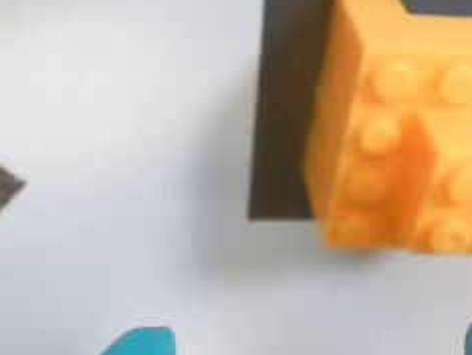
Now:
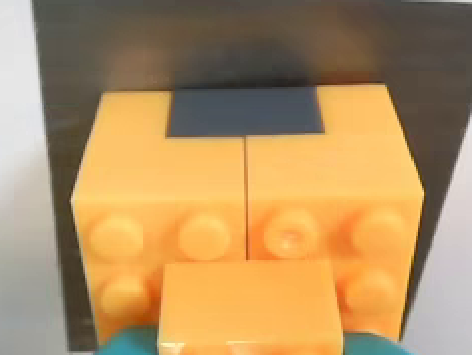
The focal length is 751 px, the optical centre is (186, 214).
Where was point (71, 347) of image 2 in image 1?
[250, 217]
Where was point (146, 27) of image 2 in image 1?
out of view
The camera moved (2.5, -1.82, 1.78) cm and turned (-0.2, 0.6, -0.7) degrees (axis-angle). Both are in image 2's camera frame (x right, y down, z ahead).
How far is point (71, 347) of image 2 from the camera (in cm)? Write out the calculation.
Match in image 1: (250, 217)
Lens distortion: small
Without the rotation = (250, 217) rotated by (0.2, -0.6, 0.7) degrees = (242, 215)
Disparity in x = 242 - 71 = 171 px
Pixels from centre = 242 - 186 = 56 px
Depth = (focal length · move right - pixels from centre · move ahead) / disparity = (751 · 2.5 - 56 · 1.78) / 171 = (1877.5 - 99.68) / 171 = 1777.82 / 171 = 10.4 cm
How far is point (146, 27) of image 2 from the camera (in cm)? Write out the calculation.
Match in image 1: out of view, so can't triangulate
Depth ≈ 7.7 cm
